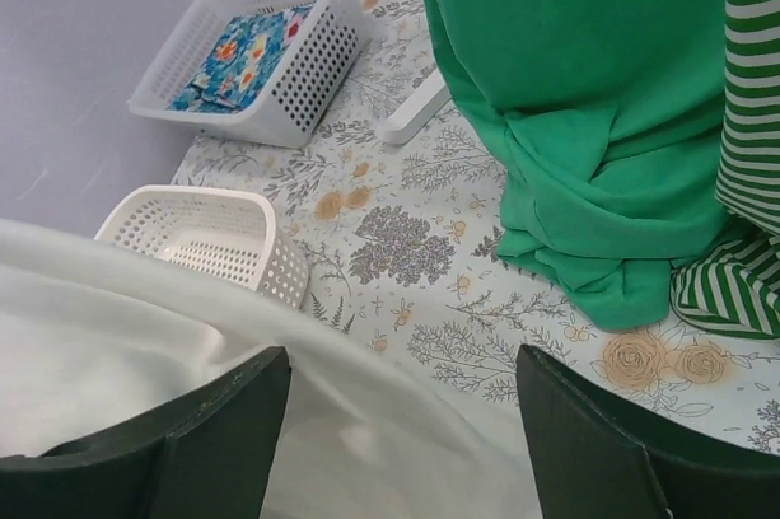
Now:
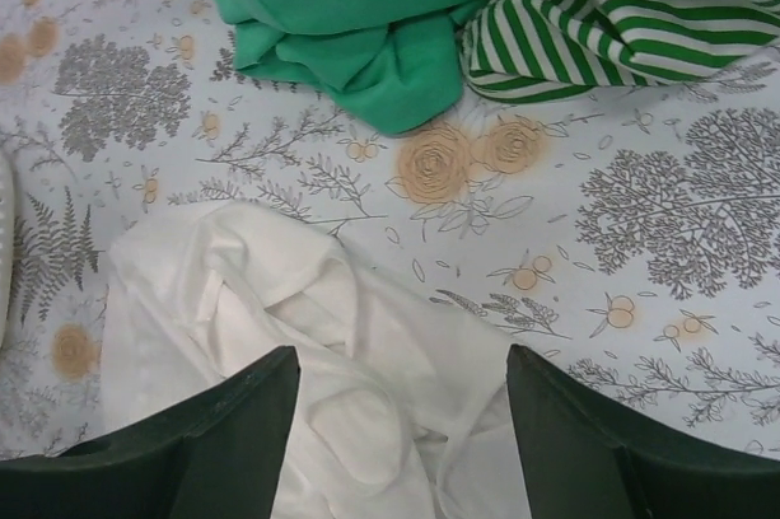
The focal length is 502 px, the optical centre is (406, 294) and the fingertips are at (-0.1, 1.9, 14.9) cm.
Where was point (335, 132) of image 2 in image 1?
[558, 315]
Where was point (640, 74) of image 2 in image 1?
out of view
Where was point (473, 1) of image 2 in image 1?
[692, 257]
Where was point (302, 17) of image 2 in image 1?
[566, 243]
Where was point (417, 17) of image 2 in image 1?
[647, 258]
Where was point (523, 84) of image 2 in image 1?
[720, 321]
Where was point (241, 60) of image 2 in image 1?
[504, 250]
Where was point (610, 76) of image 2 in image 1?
out of view
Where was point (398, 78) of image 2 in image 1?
[622, 294]
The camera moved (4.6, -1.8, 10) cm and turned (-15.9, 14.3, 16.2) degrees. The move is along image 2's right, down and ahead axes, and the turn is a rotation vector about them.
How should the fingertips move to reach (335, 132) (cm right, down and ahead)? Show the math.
Same point in image 1: (558, 315)
Lens distortion: small
With the camera's turn undone = (558, 315) rotated by (15.9, -14.3, -16.2) degrees = (412, 151)
Parallax in x = 412 - 335 = 77 px
Pixels from centre = 412 - 406 = 6 px
Depth = (focal length × move right - pixels from centre × move ahead) / parallax = (502 × 4.6 - 6 × 10) / 77 = (2309.2 - 60) / 77 = 2249.2 / 77 = 29.2 cm
Right of the camera = (x - centre x) × depth / focal length = (335 - 406) × 29.2 / 502 = -4.1 cm
Down from the camera = (y - centre y) × depth / focal length = (132 - 294) × 29.2 / 502 = -9.4 cm
From the fingertips = (right, down, depth) - fingertips = (-4.1, -9.4, 29.2) - (-0.1, 1.9, 14.9) = (-4.0, -11.3, 14.3) cm
Would the fingertips close on that exact spot? no
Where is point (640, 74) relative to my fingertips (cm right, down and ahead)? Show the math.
Same point in image 1: out of view, so can't triangulate
Depth by eye ≈ 20.3 cm
Right of the camera ≈ 9.6 cm
Down from the camera ≈ -9.0 cm
From the fingertips = (right, down, depth) - fingertips = (9.6, -9.0, 20.3) - (-0.1, 1.9, 14.9) = (9.7, -10.9, 5.4) cm
Would the fingertips close on that exact spot? no
